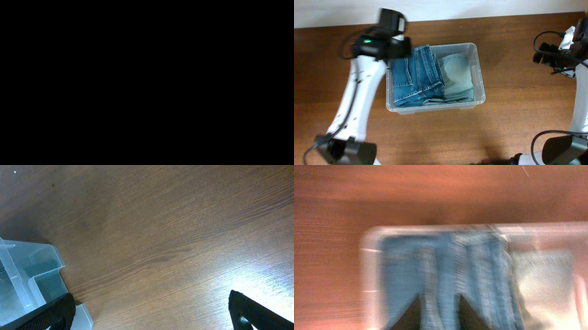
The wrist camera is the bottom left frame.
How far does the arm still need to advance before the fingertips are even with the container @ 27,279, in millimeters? 133
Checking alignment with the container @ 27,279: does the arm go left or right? left
